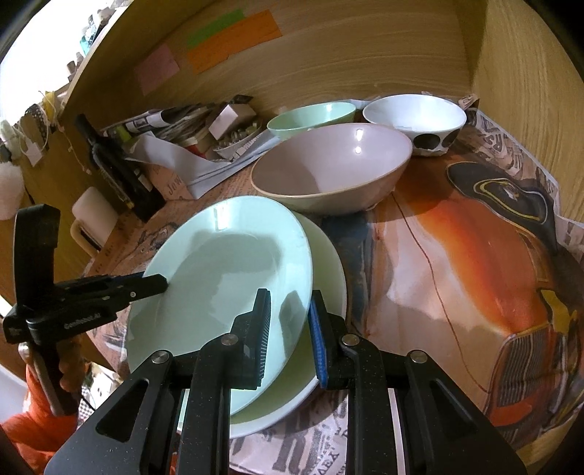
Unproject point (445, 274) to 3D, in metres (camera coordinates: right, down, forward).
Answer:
(0.111, 0.023, 0.126)

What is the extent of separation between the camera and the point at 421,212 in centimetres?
17.2

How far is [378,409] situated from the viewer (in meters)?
0.044

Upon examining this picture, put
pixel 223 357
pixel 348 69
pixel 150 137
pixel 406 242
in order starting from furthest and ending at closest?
pixel 150 137
pixel 348 69
pixel 406 242
pixel 223 357

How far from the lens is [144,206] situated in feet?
1.240

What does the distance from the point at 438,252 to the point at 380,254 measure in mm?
47

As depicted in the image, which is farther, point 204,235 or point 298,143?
point 298,143

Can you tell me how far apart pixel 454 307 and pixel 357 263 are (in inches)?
3.18

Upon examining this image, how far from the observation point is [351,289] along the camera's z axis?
0.495ft

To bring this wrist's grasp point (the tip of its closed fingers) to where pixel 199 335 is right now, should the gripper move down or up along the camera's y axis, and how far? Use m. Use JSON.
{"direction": "down", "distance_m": 0.030}

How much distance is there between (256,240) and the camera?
0.511 feet

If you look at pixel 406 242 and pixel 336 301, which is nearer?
pixel 336 301

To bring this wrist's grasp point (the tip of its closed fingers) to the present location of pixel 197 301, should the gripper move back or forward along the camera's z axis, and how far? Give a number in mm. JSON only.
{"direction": "forward", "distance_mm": 28}

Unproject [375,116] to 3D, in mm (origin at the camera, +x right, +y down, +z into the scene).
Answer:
(128, -177, 264)

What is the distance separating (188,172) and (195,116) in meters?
0.111

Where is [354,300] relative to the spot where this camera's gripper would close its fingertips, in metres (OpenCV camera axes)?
(0.046, 0.003, 0.015)

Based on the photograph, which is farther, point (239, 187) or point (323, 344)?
point (239, 187)

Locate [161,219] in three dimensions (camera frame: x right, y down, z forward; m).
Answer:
(-0.219, -0.039, 0.356)

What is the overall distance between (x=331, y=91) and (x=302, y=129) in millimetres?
163

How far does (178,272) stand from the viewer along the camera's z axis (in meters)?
0.176

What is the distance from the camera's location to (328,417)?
100 millimetres

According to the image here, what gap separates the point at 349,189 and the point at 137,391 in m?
0.152

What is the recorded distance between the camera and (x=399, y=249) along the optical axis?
15.7 cm

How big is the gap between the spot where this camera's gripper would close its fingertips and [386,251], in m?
0.088

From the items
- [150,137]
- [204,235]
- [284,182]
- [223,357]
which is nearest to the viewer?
[223,357]

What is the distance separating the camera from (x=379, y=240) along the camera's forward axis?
17.1cm

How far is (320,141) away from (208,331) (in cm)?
24.5
